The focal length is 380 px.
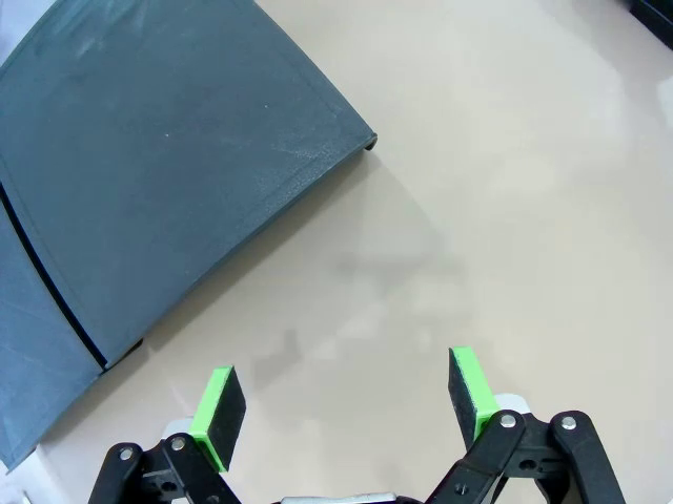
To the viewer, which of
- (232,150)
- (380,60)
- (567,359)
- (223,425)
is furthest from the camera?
(380,60)

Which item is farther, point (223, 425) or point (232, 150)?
point (232, 150)

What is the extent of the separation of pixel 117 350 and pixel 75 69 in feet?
0.62

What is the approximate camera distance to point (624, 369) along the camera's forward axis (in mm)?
209

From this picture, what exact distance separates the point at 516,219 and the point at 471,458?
19.0cm

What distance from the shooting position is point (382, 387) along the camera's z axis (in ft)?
0.78

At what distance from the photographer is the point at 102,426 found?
27.2 cm

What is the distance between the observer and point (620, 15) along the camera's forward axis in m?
0.23

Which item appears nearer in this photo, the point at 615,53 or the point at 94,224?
the point at 94,224

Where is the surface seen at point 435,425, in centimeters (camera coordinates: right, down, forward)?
(6.5, 11.1, 23.0)

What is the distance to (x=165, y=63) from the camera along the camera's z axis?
0.19m

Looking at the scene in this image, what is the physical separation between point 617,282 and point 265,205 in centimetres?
23.8

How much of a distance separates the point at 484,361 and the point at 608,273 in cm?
10.9

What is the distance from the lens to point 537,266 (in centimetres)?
22.8

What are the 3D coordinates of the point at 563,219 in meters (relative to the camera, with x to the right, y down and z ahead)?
(0.153, -0.026, 0.228)

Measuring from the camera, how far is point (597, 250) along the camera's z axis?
221mm

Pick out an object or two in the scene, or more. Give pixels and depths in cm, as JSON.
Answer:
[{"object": "stand", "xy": [157, 179], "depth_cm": 19.6}]

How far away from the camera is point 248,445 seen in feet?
0.82
